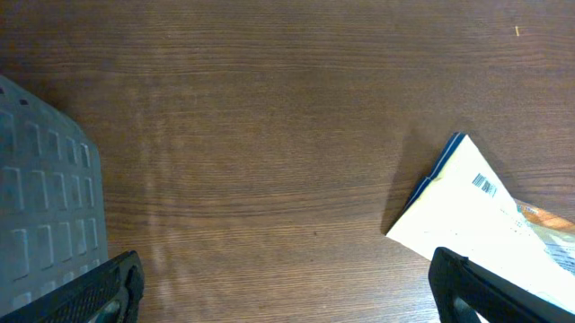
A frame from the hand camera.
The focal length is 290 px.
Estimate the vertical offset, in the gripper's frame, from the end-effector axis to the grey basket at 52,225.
6.4 centimeters down
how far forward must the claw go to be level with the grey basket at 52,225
10.0 centimeters
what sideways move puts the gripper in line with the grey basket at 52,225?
17.4 centimeters left
